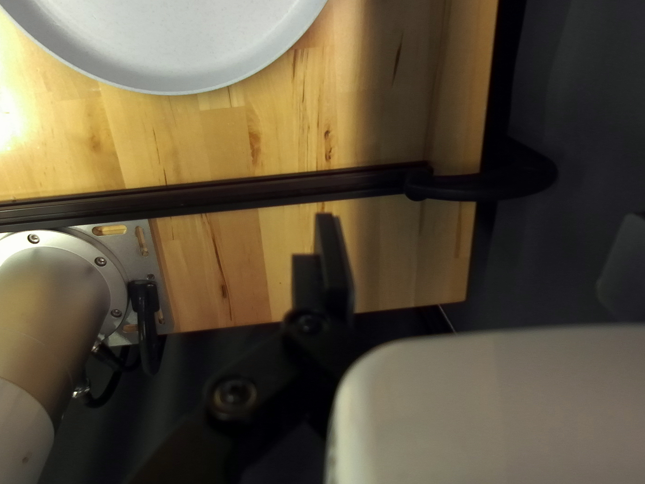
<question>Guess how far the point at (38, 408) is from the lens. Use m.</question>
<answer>0.267</answer>
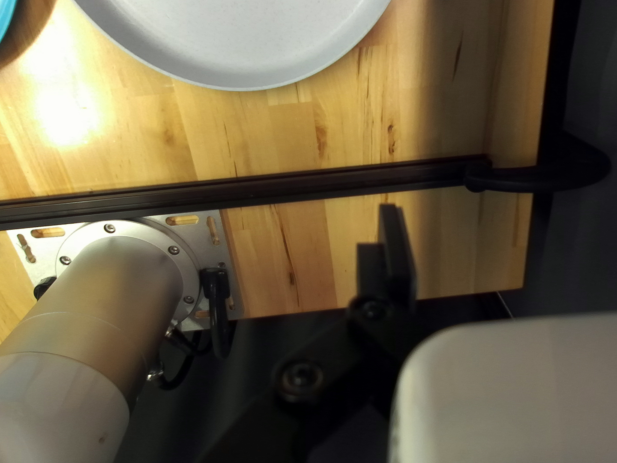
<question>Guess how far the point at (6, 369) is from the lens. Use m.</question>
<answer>0.279</answer>
